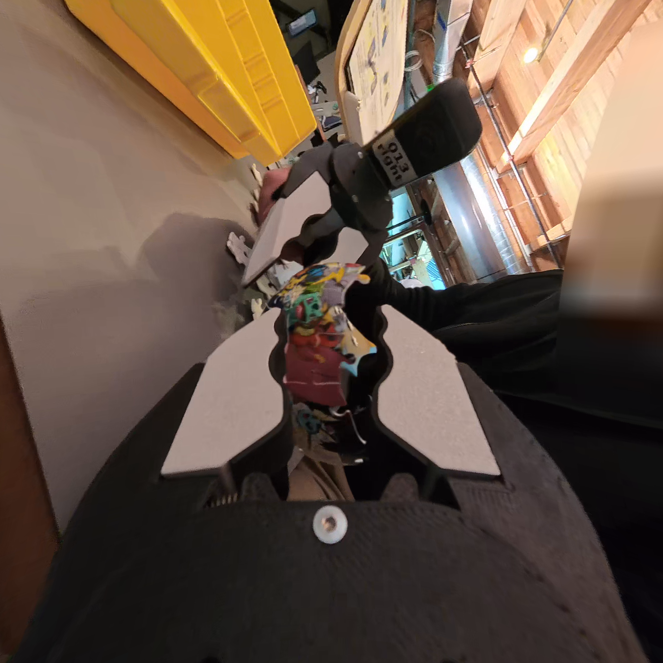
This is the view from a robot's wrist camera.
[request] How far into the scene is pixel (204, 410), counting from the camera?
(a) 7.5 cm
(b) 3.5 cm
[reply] a
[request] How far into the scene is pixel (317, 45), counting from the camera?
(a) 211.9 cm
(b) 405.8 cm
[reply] b
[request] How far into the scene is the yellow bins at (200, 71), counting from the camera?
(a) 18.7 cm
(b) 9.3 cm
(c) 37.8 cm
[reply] a
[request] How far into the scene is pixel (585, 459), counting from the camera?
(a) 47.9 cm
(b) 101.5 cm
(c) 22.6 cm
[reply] c
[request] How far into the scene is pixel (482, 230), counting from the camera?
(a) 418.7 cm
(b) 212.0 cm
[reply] a
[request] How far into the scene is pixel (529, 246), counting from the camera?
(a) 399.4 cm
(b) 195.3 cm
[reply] a
